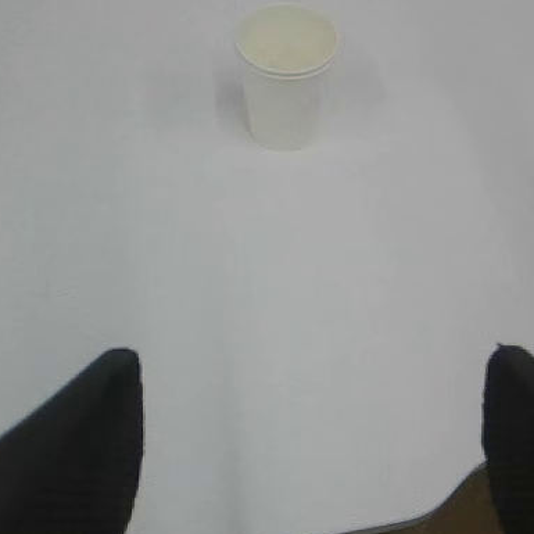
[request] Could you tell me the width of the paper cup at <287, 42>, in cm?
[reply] Roughly 5.5 centimeters.
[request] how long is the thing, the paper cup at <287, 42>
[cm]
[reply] Roughly 10.3 centimeters.
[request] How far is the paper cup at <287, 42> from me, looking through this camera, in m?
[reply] Roughly 0.501 meters.
